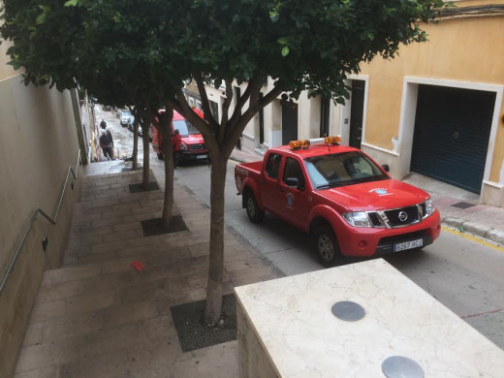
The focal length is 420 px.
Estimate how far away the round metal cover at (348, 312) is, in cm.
286.3
